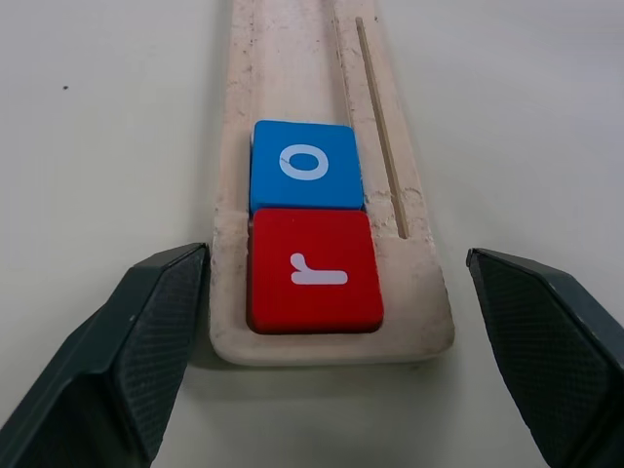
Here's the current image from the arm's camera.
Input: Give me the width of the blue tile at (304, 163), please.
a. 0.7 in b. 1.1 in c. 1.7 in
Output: b.
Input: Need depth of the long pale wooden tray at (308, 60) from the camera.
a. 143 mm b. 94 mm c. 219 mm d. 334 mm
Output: a.
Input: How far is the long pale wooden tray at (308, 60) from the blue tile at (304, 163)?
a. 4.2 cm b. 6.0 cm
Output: b.
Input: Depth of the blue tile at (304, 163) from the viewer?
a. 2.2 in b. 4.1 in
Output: b.
